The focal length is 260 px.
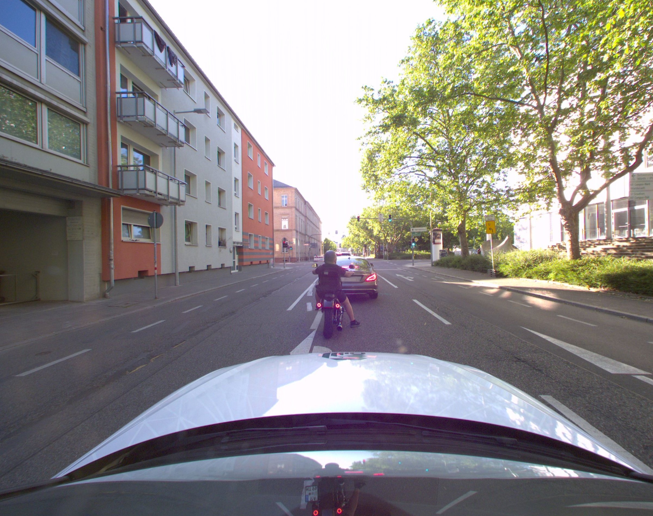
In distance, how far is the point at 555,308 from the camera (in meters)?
6.86

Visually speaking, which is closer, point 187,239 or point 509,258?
point 509,258

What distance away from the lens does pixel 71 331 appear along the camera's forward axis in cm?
638

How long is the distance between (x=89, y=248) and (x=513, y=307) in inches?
533

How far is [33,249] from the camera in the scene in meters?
9.65

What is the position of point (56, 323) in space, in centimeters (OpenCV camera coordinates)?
(-655, 157, 686)

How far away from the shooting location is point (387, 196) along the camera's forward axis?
2337cm

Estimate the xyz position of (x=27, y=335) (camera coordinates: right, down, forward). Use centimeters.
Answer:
(-628, 161, 597)

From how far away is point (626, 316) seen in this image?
235 inches

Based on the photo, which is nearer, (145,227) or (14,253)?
(14,253)

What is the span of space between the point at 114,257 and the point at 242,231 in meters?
12.7

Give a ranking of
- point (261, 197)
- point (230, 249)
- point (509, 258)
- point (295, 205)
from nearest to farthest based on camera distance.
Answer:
point (509, 258) → point (230, 249) → point (261, 197) → point (295, 205)

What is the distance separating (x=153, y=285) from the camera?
12518 mm

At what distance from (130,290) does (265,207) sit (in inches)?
752

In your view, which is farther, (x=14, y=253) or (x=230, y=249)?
(x=230, y=249)

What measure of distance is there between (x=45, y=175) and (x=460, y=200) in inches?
864

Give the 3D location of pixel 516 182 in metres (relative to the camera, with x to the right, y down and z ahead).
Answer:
(12.42, -4.85, 16.51)

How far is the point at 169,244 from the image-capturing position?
13309 millimetres

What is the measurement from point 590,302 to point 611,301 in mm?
614

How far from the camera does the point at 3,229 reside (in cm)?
968

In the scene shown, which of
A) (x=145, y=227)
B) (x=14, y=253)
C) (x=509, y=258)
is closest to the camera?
(x=14, y=253)

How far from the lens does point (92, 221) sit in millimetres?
9655

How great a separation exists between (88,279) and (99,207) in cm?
253
